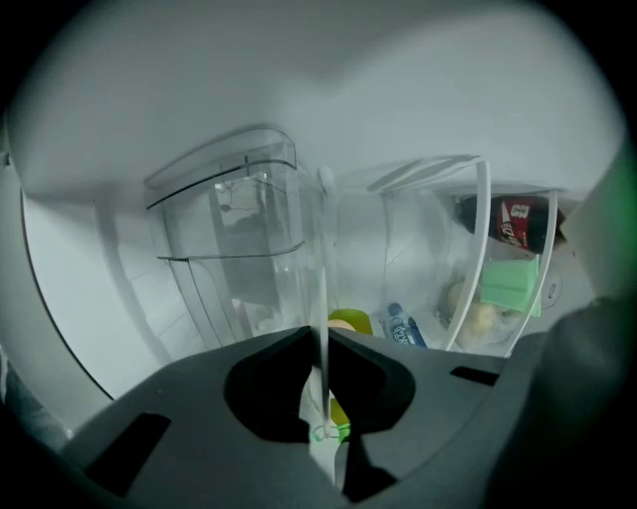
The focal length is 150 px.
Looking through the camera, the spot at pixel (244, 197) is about 8.2 cm away.
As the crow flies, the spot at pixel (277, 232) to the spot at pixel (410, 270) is 43.3 cm.
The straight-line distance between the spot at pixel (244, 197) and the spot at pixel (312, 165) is 9.5 cm.
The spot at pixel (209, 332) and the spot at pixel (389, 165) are 25.8 cm apart.
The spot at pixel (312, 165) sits 14.5 cm from the camera.
